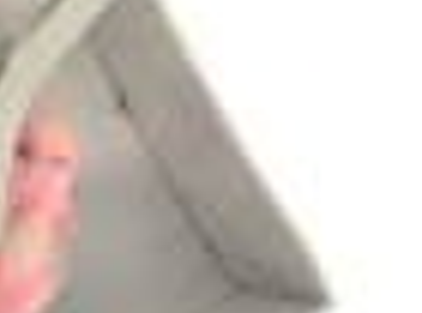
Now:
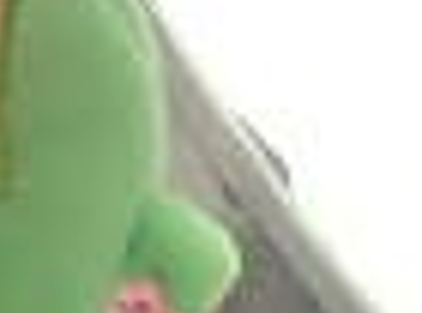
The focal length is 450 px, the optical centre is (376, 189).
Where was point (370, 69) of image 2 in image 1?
[278, 2]
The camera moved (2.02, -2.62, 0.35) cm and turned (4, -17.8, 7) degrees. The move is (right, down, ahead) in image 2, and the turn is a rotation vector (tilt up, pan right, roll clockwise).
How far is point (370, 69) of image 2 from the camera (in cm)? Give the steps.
In image 1: (278, 2)
Lens distortion: too large to triangulate
Estimated depth ≈ 38.7 cm
